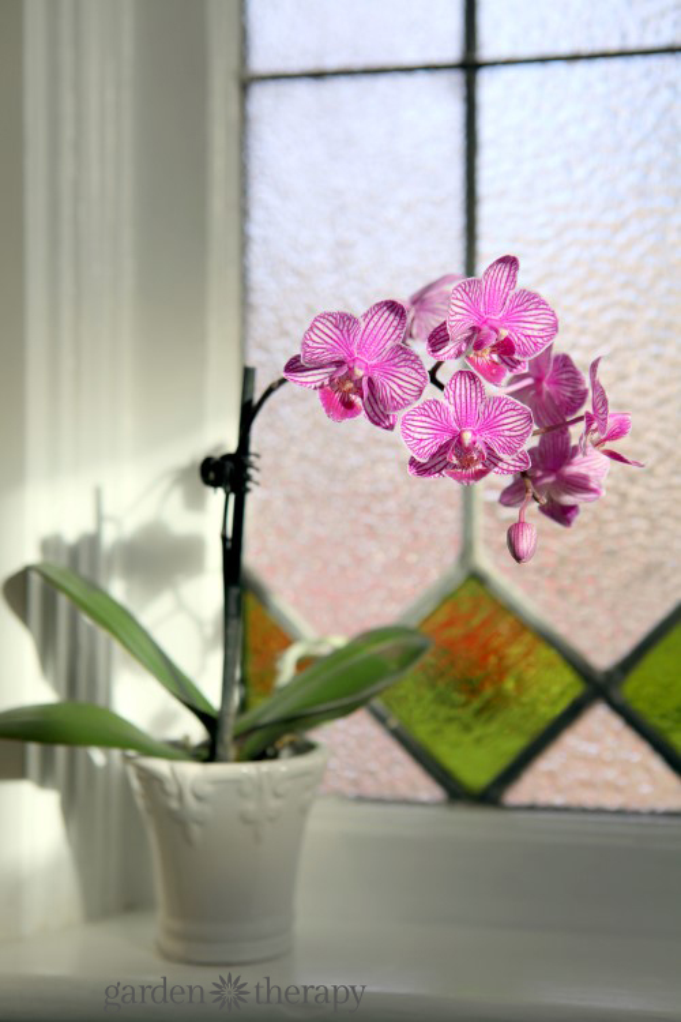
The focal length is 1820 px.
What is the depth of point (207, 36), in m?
1.107
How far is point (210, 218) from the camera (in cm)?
110.8
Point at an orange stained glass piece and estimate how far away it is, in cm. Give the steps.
Position in the image: (260, 647)
Edges: (252, 590), (260, 702)
Apparent size = √((260 - 252)² + (702 - 590)²) = 112 px
Actual size ≈ 7.0 cm
Depth = focal length · actual size / apparent size = 1820 · 7.0 / 112 = 113.8 cm
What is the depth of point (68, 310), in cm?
103.8
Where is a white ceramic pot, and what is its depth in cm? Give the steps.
Position in the image: (226, 852)
Edges: (215, 961), (234, 765)
Apparent size = √((234 - 215)² + (961 - 765)²) = 197 px
Actual size ≈ 10.7 cm
Depth = focal length · actual size / apparent size = 1820 · 10.7 / 197 = 98.9 cm
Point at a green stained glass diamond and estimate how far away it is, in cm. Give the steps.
Position in the image: (480, 686)
Edges: (455, 776), (504, 607)
Apparent size = √((504 - 455)² + (776 - 607)²) = 176 px
Actual size ≈ 10.7 cm
Depth = focal length · actual size / apparent size = 1820 · 10.7 / 176 = 110.6 cm
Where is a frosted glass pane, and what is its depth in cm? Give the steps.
Position in the image: (345, 256)
Edges: (337, 632), (353, 81)
Apparent size = √((353 - 337)² + (632 - 81)²) = 551 px
Actual size ≈ 34.2 cm
Depth = focal length · actual size / apparent size = 1820 · 34.2 / 551 = 113.0 cm
